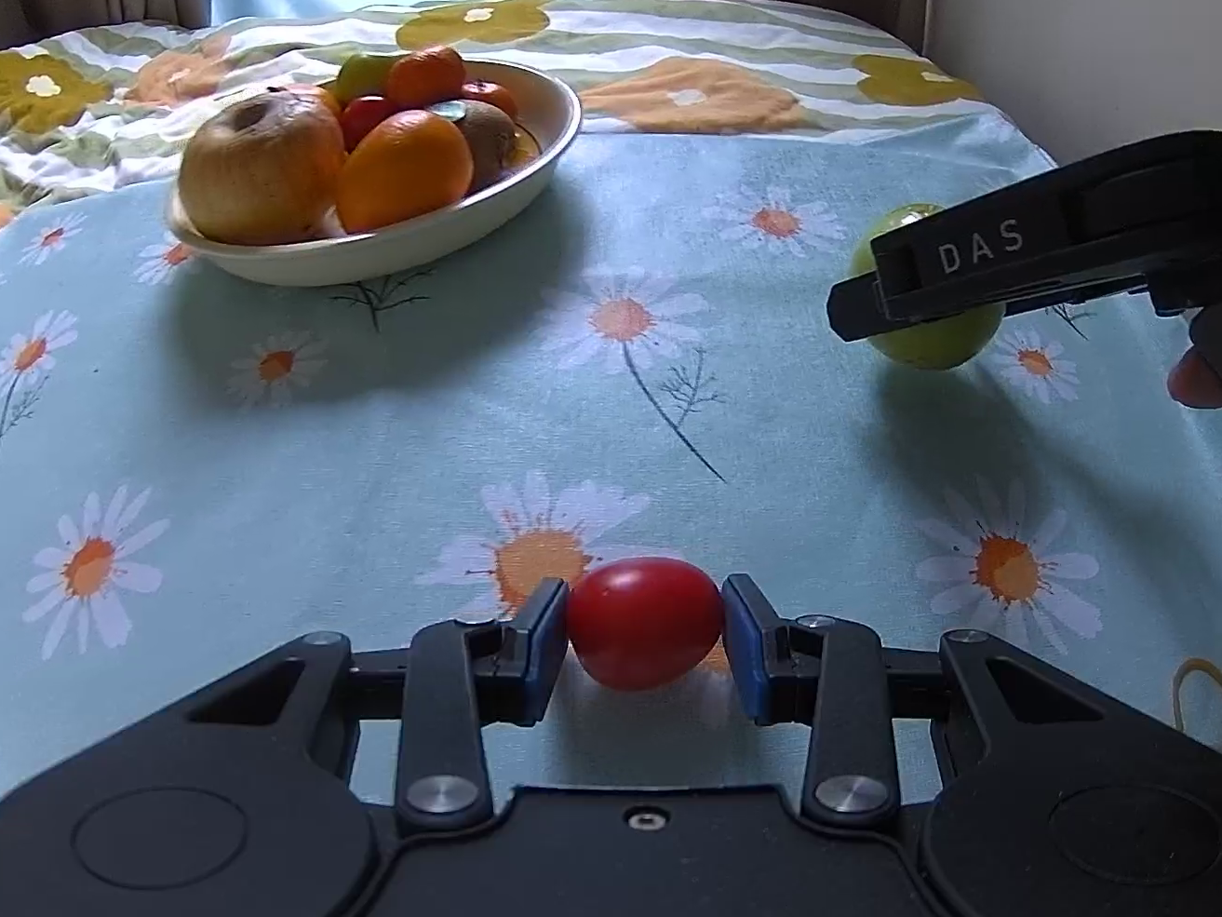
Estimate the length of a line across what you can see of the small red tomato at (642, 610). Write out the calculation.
Physical size ≈ 2.7 cm
Endpoints: (625, 558), (667, 684)
Size in the image = √((667 - 625)² + (684 - 558)²) = 133 px
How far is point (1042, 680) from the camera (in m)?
0.082
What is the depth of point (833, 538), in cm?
19.0
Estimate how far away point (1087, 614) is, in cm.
17.2
